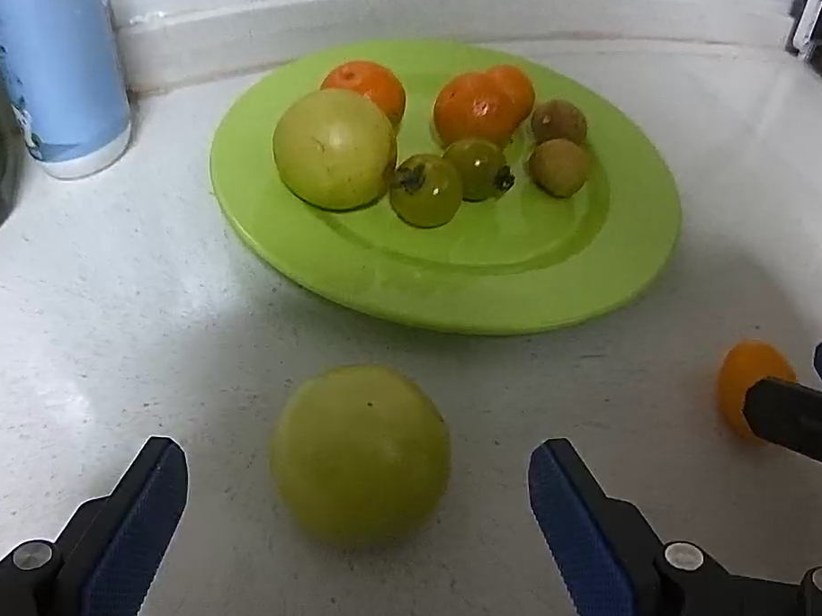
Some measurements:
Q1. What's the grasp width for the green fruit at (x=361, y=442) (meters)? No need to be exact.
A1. About 0.05m

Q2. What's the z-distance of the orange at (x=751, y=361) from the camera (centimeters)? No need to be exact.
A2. About 16cm

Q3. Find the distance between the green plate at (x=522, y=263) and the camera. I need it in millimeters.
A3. About 214mm

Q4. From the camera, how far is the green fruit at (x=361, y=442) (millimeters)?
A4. About 126mm

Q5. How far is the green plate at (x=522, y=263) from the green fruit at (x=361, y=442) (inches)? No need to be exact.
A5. About 5in

